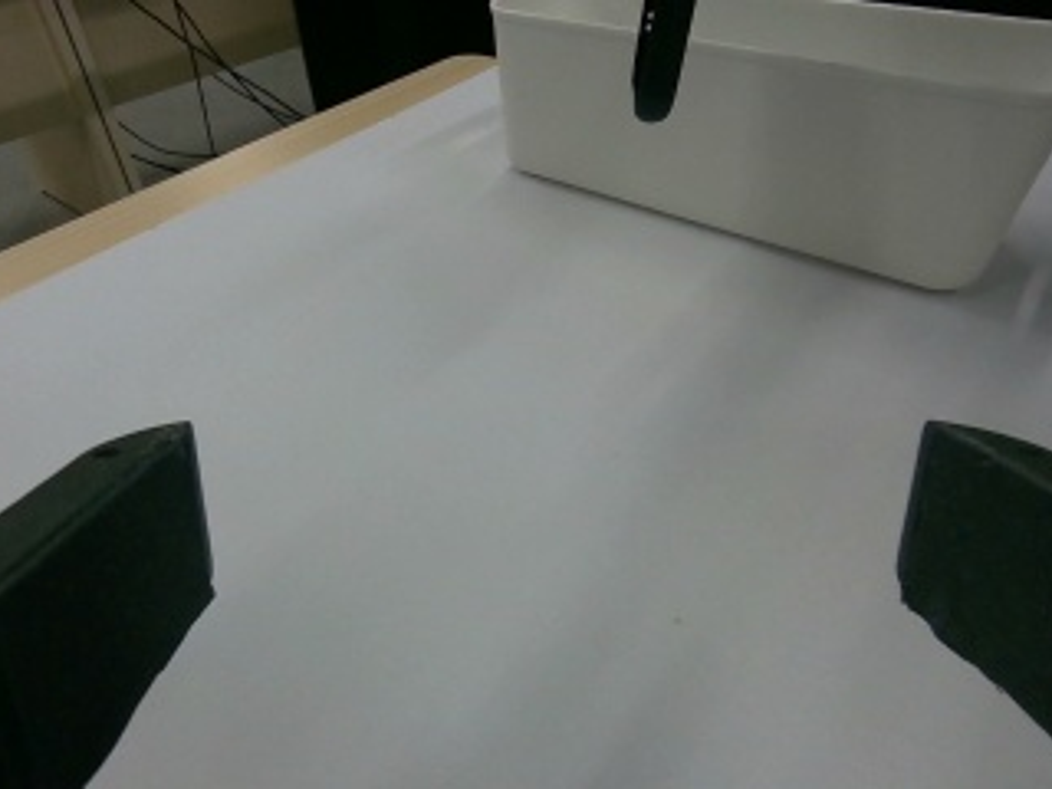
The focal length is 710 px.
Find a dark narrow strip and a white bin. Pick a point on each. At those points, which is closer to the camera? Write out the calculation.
Dark narrow strip: pixel (655, 54), depth ~ 21.0 cm
White bin: pixel (790, 149), depth ~ 33.2 cm
Comparison: 21.0 < 33.2
Answer: dark narrow strip
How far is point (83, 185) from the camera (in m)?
1.693
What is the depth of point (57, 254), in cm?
42.9
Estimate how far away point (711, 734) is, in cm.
19.1
